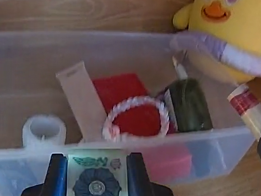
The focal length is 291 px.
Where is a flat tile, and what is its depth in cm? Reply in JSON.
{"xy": [97, 193], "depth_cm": 11.7}
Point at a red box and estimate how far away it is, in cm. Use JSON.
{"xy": [127, 95], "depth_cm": 30.8}
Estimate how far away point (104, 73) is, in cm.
33.9
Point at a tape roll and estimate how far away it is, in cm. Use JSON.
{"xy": [44, 129], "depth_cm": 26.0}
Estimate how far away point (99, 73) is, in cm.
33.7
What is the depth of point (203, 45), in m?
0.341
